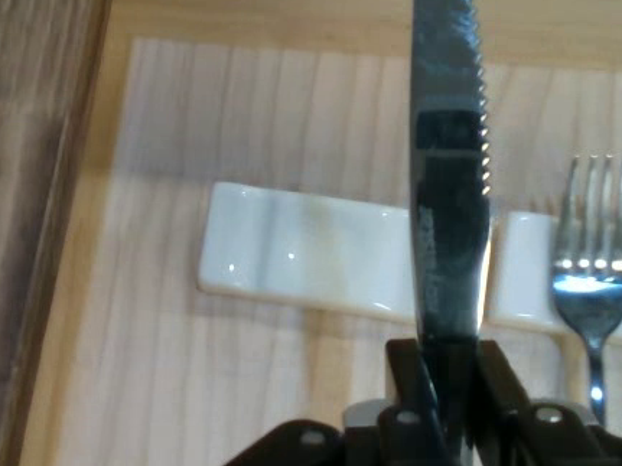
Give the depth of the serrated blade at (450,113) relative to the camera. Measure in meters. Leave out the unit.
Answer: 0.159
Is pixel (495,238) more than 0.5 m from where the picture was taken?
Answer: no
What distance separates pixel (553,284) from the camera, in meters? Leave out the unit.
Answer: 0.334
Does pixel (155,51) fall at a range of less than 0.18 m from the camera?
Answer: no
